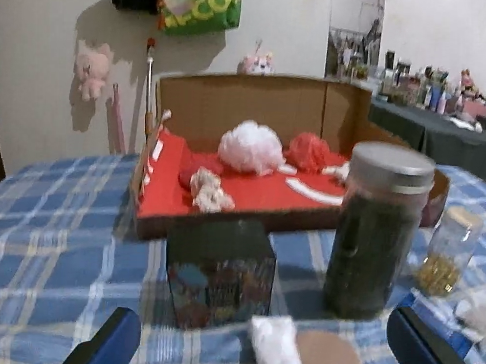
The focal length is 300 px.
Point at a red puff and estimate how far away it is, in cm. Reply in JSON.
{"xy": [309, 152], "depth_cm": 44.5}
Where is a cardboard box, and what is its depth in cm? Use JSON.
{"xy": [219, 263], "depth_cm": 17.6}
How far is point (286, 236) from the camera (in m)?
0.287
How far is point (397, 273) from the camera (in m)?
0.202
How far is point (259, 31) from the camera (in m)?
1.154
